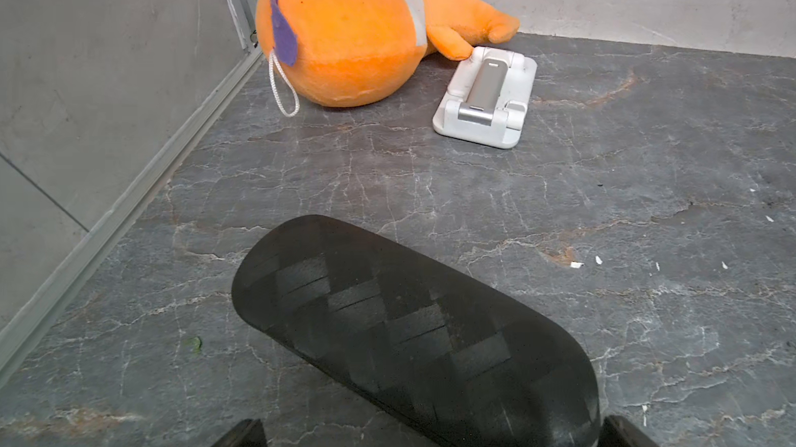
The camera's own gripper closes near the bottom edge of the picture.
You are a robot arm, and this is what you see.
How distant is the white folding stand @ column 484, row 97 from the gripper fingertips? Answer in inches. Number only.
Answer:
8.4
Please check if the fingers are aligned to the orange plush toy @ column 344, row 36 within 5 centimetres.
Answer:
No.
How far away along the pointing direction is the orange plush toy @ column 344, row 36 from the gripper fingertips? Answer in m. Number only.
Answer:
0.174
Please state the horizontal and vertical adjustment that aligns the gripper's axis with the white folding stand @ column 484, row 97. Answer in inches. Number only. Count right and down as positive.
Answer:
(1.5, -2.7)
